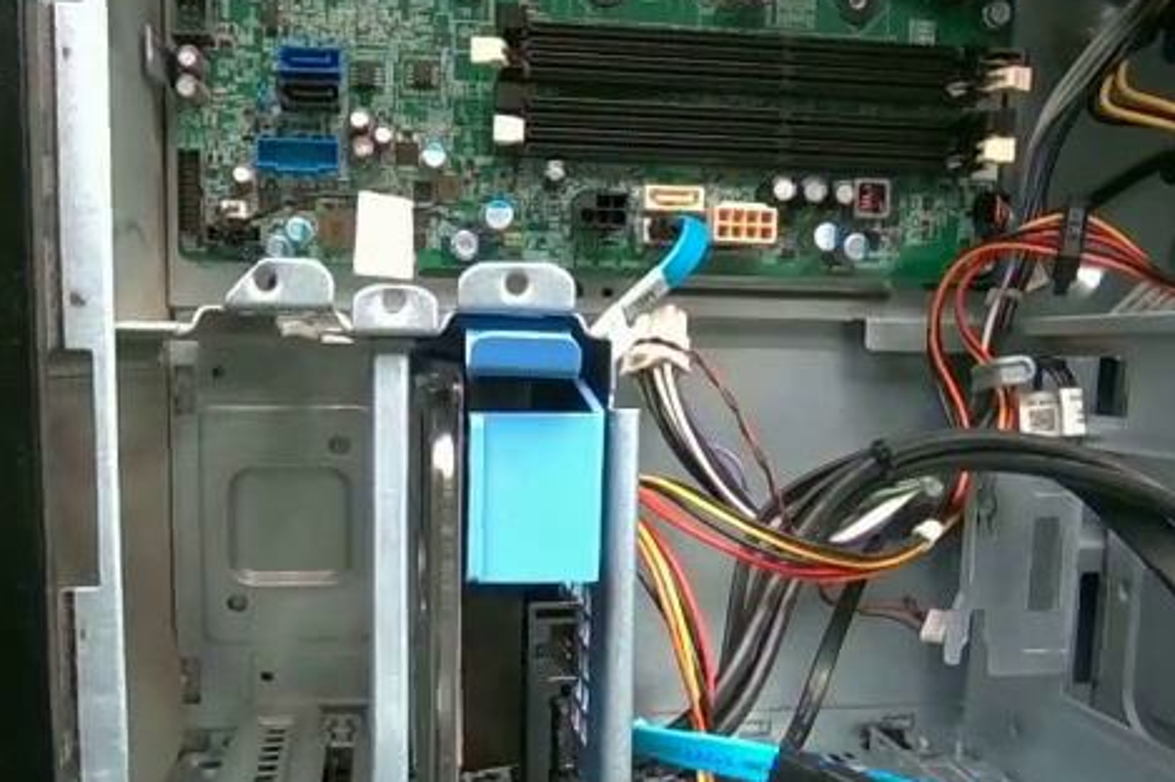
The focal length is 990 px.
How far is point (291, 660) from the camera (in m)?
0.306
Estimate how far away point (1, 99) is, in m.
0.120
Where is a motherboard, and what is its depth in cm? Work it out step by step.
Position in the image: (574, 48)
Opposite edges: (174, 65), (1013, 65)
Apparent size = 1013 - 174 = 839 px
True size ~ 23.7 cm
Depth = focal length * true size / apparent size = 990 * 23.7 / 839 = 28.0 cm
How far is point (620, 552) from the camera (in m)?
0.161
